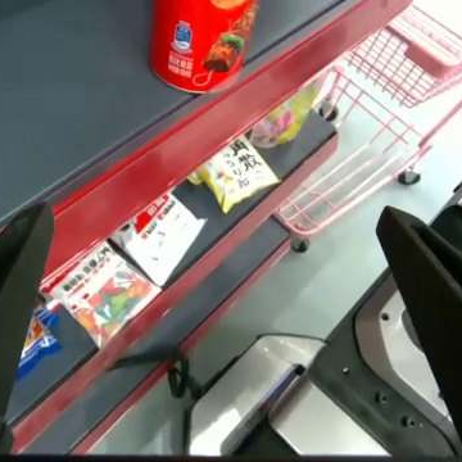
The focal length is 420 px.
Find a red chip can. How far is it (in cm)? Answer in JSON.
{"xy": [203, 27], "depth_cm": 24.2}
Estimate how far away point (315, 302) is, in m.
1.219
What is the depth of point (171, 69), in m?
0.273
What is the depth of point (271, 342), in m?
0.975
